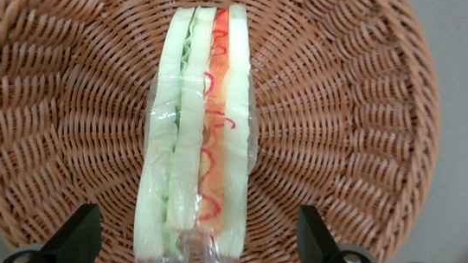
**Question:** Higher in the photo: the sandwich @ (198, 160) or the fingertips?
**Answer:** the sandwich @ (198, 160)

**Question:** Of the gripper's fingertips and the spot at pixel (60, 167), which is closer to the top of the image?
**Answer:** the spot at pixel (60, 167)

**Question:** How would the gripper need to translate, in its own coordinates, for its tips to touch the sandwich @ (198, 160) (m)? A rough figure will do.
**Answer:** 0.00 to the left, 0.03 up, 0.01 back

